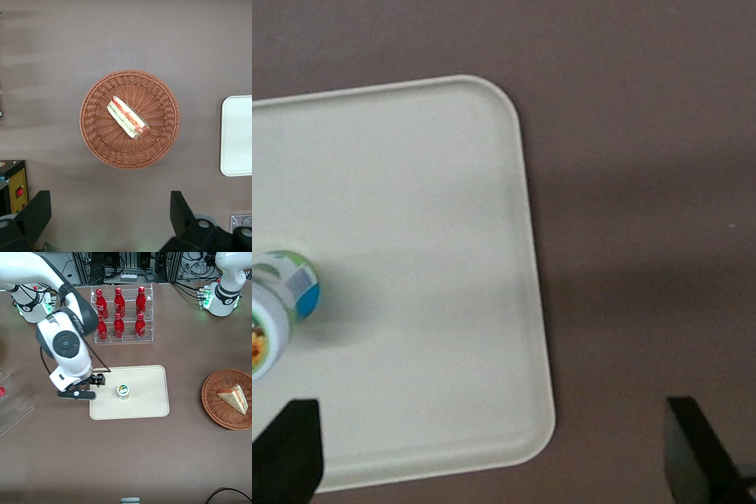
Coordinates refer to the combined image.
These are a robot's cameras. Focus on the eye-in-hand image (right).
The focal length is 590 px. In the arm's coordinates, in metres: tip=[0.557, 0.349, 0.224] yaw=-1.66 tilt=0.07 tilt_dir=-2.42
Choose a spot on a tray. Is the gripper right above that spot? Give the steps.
Tray: at (419, 216)
Spot straight below the gripper: (499, 220)
Offset right in the image ≈ -0.052 m
Offset up in the image ≈ 0.005 m
Image right, in the arm's axes = (cos(yaw), sin(yaw)) = (cos(-1.66), sin(-1.66)) = (-0.089, -0.996)
Image up, in the arm's axes = (-sin(yaw), cos(yaw)) = (0.996, -0.089)
Move = offset right × image right + offset up × image up = -0.052 × (-0.089, -0.996) + 0.005 × (0.996, -0.089) = (0.010, 0.051) m
Target = tip + move = (0.557, 0.349) + (0.010, 0.051) = (0.567, 0.400) m
Distance to move = √(0.010² + 0.051²) = 0.052 m
Lined up (within 0.02 m)? 0.052 ≥ 0.02, so no
